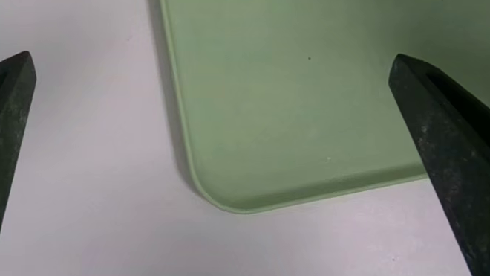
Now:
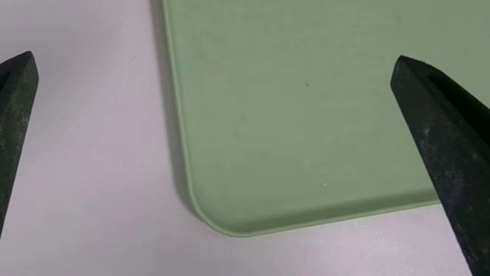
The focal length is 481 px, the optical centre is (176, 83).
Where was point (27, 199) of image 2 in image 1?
[28, 183]
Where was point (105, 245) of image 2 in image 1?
[109, 226]
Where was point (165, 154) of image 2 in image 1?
[166, 134]
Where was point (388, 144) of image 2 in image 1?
[393, 116]
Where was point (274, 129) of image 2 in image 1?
[276, 104]
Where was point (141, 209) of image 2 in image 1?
[143, 190]
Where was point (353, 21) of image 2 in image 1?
out of view
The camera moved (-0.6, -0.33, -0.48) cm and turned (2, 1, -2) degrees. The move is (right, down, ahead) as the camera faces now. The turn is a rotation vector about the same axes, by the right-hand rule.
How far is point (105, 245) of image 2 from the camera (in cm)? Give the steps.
In image 1: (109, 226)
Lens distortion: small
Without the rotation = (109, 226) rotated by (-2, -1, 2) degrees = (94, 242)
Disparity in x = 94 - 105 = -11 px
Pixels from centre = 94 - 176 = -82 px
Depth = (focal length × move right - pixels from centre × move ahead) / disparity = (481 × (-0.6) - (-82) × (-0.48)) / (-11) = (-288.6 - 39.36) / (-11) = -327.96 / (-11) = 29.8 cm
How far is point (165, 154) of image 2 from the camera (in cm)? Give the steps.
In image 1: (166, 134)
Lens distortion: small
Without the rotation = (166, 134) rotated by (-2, -1, 2) degrees = (155, 151)
Disparity in x = 155 - 165 = -10 px
Pixels from centre = 155 - 176 = -21 px
Depth = (focal length × move right - pixels from centre × move ahead) / disparity = (481 × (-0.6) - (-21) × (-0.48)) / (-10) = (-288.6 - 10.08) / (-10) = -298.68 / (-10) = 29.9 cm
